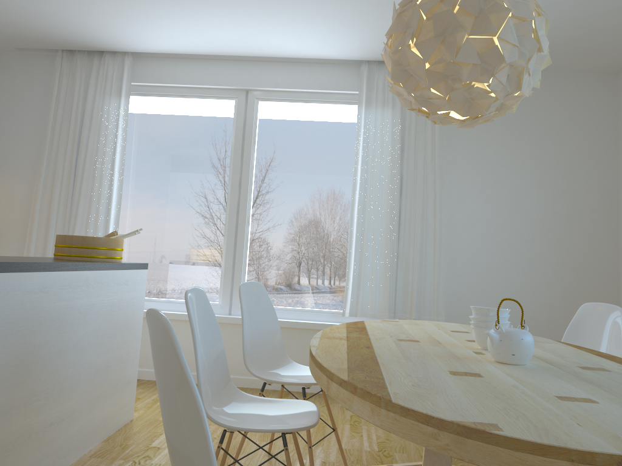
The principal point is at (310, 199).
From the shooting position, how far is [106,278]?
9.24ft

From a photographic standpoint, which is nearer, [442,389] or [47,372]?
[442,389]

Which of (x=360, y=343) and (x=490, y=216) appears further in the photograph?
(x=490, y=216)

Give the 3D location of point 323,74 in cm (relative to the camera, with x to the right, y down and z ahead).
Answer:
(11, -105, 455)

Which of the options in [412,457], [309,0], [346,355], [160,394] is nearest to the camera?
[160,394]

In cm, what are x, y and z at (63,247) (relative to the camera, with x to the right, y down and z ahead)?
(-139, 27, 302)

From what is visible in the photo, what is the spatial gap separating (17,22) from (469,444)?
14.4ft

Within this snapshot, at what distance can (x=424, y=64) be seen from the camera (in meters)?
1.93

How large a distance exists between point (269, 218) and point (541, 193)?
7.27 ft

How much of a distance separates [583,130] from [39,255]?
456 cm

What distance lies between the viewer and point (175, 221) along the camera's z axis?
4.57m

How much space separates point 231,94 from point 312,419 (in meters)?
3.30

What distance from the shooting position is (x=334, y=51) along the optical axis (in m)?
4.31

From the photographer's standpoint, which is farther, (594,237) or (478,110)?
(594,237)

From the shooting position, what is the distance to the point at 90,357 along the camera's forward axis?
268 centimetres

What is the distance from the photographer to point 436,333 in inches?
97.9

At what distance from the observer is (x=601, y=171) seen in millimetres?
4310

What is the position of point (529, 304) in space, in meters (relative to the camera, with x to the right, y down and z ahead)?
(1.72, 0.83, 4.22)

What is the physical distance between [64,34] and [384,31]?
2532 millimetres

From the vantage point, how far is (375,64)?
4.47 metres

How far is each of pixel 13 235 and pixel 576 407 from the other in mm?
4565

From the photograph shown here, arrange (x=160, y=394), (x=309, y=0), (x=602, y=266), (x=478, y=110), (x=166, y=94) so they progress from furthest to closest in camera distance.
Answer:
1. (x=166, y=94)
2. (x=602, y=266)
3. (x=309, y=0)
4. (x=478, y=110)
5. (x=160, y=394)

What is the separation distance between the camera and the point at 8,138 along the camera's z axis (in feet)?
15.3
